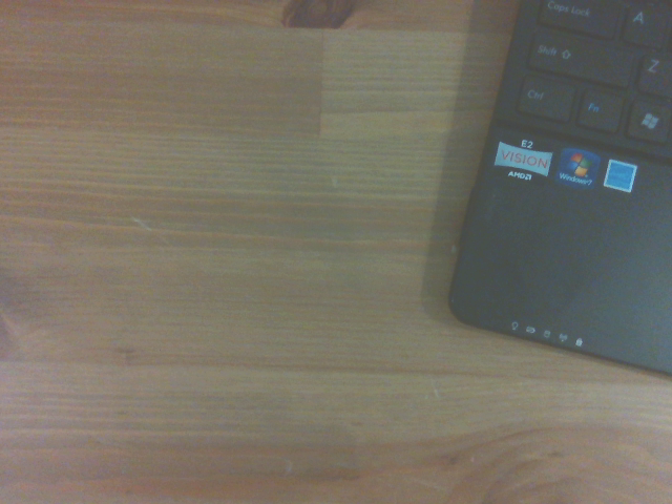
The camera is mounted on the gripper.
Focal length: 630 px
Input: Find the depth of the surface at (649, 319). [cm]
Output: 23.0
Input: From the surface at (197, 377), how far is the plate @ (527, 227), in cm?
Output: not in this picture
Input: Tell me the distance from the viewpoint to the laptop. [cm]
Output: 23.5
